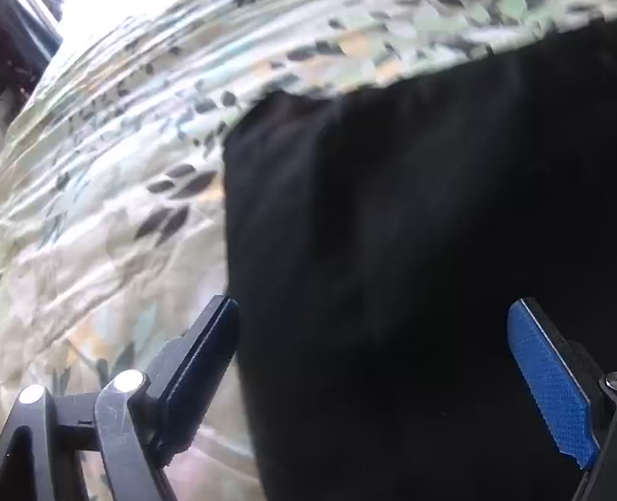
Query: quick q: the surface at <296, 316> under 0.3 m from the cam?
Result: yes
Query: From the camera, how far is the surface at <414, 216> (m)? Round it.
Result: Roughly 0.14 m from the viewpoint.
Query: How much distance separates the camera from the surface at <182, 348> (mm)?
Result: 89 mm.
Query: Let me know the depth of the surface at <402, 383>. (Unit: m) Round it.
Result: Its depth is about 0.12 m.
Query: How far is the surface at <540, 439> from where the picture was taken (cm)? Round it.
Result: 10 cm, roughly.
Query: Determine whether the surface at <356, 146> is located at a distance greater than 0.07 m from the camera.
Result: yes
